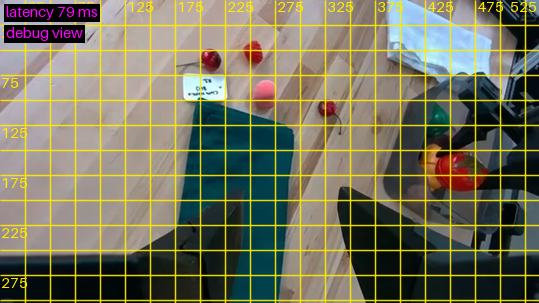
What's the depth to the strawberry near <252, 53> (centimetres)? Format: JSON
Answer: {"estimate_cm": 33.8}
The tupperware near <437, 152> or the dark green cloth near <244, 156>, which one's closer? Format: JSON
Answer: {"estimate": "dark green cloth"}
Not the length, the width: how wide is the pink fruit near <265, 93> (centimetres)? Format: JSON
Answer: {"estimate_cm": 2.9}
